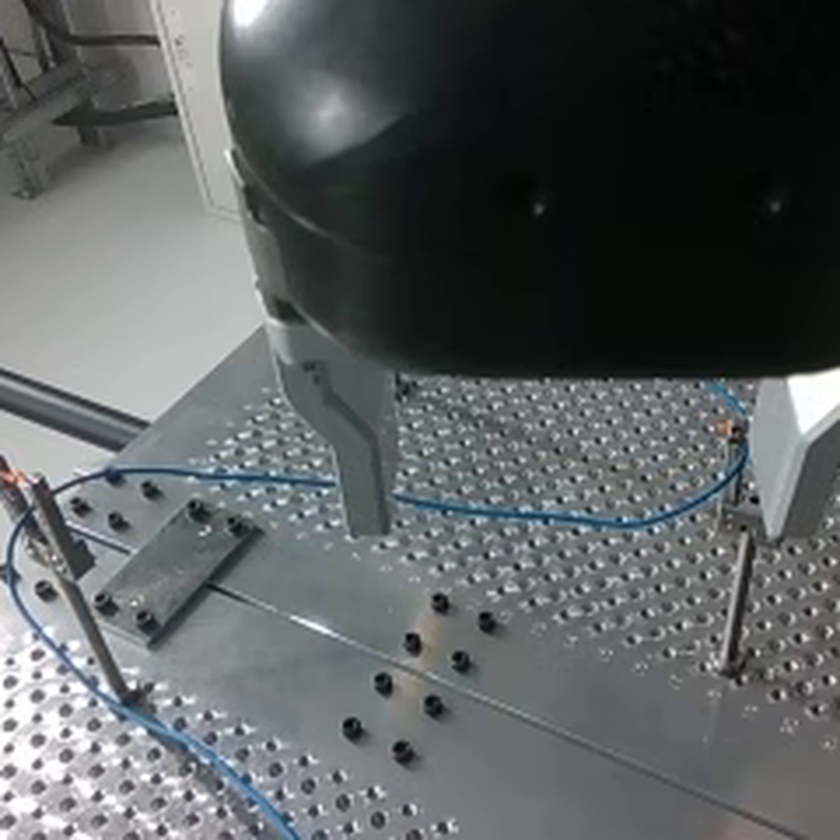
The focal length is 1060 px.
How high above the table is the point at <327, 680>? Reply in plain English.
The point at <327, 680> is 0.0 inches above the table.
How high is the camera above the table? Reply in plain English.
The camera is 18.8 inches above the table.
